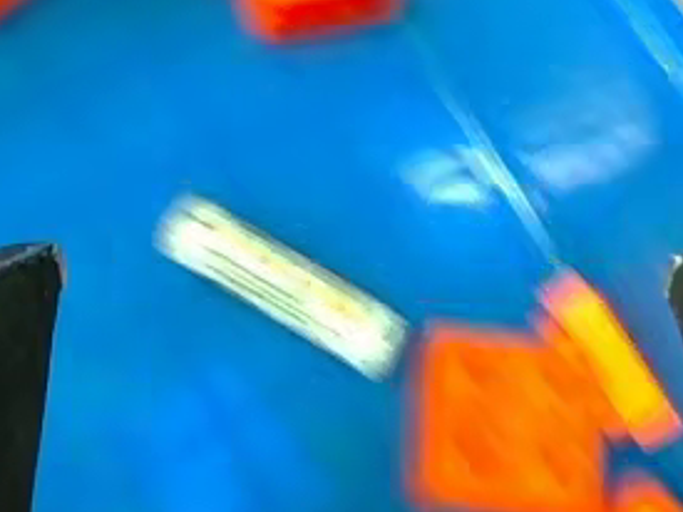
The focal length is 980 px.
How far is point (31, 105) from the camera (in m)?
0.203
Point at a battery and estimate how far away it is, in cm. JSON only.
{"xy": [279, 284], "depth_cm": 18.7}
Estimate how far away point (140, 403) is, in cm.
18.2
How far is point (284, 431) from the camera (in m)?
0.184
